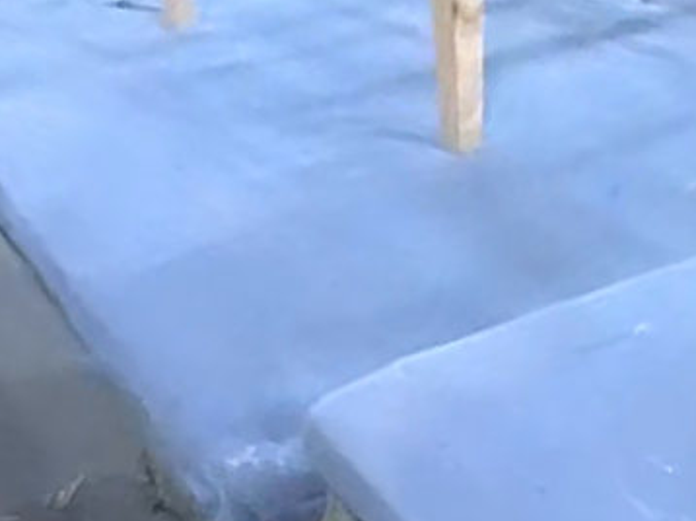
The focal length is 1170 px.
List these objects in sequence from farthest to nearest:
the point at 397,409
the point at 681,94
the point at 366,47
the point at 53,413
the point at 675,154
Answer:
the point at 53,413, the point at 366,47, the point at 681,94, the point at 675,154, the point at 397,409

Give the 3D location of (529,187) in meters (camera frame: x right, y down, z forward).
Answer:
(0.158, -0.063, 1.024)

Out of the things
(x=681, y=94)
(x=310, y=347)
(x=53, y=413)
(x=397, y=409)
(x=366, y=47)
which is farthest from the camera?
(x=53, y=413)

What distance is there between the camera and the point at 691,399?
0.53 metres

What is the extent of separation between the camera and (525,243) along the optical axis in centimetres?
93.9

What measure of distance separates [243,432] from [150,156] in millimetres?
441

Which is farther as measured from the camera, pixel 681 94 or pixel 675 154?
pixel 681 94

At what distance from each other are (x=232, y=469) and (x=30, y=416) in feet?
3.86

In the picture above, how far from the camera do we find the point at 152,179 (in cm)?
104.0

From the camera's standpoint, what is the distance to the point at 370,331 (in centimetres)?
83.0

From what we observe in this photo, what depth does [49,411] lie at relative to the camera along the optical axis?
5.825 ft

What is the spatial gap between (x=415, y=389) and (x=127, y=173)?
1.925 feet

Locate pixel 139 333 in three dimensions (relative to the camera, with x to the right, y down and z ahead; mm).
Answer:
(-146, 51, 823)

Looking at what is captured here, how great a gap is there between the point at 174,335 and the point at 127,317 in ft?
0.15

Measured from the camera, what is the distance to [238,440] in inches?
27.63

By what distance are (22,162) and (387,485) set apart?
70.9cm

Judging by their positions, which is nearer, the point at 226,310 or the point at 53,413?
the point at 226,310

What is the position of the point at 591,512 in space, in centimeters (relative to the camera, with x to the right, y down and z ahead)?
(10.0, 10.3, 47.0)

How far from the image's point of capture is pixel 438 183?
1.02 meters

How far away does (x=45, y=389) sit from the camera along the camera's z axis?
182.1 cm

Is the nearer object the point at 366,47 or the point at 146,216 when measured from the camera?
the point at 146,216

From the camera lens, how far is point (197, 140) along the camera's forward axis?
1116 millimetres

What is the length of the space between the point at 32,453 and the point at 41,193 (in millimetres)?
785
